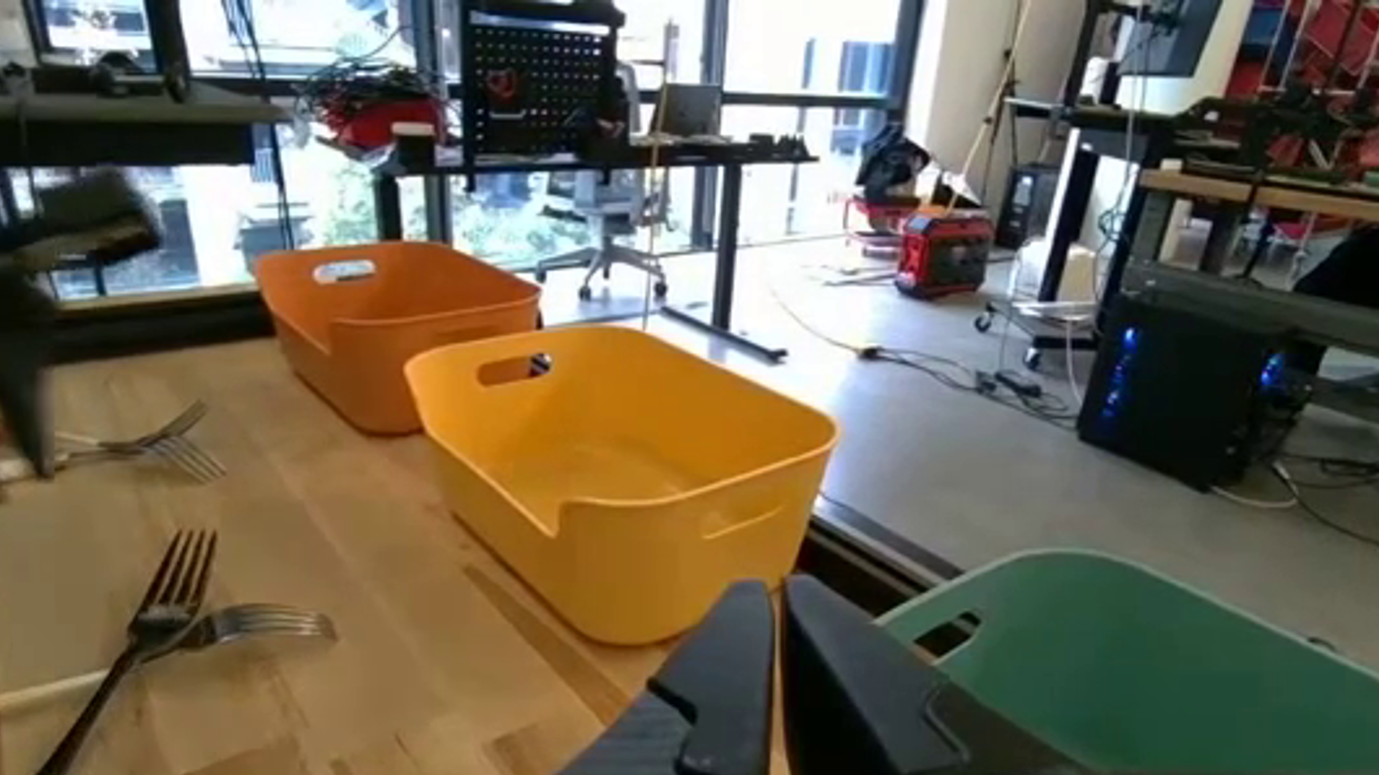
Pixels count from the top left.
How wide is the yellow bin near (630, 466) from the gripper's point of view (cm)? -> approximately 20.8 centimeters
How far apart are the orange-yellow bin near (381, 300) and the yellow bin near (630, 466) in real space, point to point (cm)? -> approximately 31.3 centimeters
